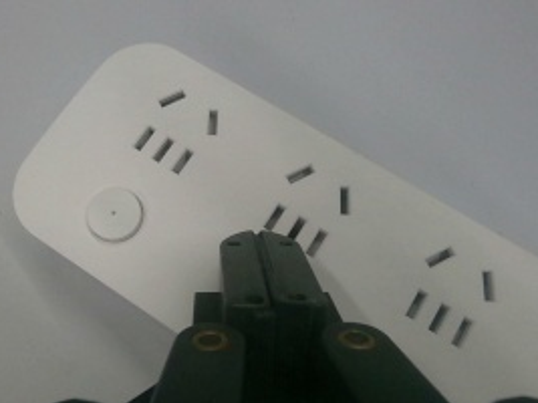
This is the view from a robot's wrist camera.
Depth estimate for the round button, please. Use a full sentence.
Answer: Seen from the camera, the round button lies at a depth of 11.6 centimetres.
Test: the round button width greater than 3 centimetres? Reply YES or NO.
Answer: NO
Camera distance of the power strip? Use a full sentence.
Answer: The photo places the power strip at a depth of 12.0 centimetres.
